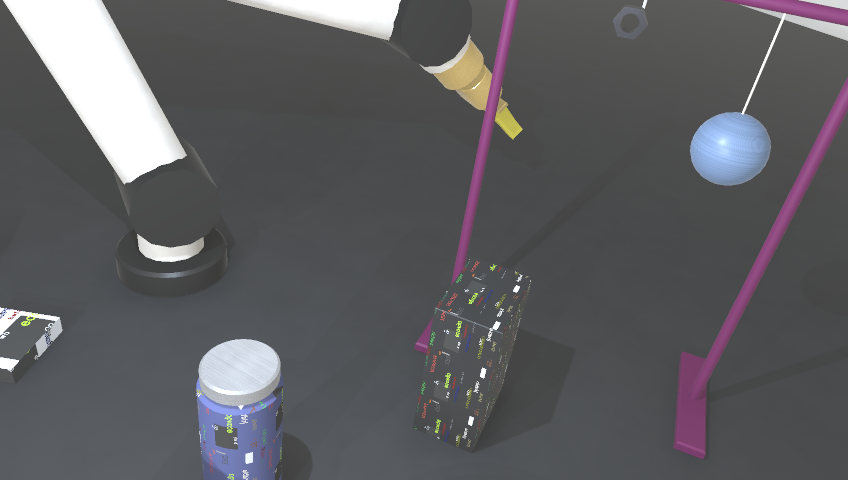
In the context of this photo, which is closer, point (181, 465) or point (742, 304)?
point (181, 465)

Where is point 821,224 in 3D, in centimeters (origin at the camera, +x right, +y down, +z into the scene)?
(74.3, -2.9, 117.9)

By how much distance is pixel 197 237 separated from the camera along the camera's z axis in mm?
739

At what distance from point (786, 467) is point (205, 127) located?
1.038 m

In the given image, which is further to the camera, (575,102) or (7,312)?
(575,102)

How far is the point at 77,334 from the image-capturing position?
26.92 inches

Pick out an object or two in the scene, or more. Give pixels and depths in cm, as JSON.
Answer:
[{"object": "jar", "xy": [240, 411], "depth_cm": 45.8}, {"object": "nut", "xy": [630, 33], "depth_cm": 55.6}]

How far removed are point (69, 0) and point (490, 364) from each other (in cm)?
50.0

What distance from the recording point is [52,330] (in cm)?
66.5

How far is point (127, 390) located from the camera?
0.629 m

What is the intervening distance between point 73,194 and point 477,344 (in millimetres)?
683

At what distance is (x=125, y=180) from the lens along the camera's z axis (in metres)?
0.697

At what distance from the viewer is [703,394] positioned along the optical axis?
721mm

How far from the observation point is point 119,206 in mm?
907

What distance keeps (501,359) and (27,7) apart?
1.745 feet

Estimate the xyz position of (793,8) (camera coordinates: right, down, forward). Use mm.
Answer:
(298, -187, 509)

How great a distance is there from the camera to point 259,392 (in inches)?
18.03

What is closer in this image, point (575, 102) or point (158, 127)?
point (158, 127)
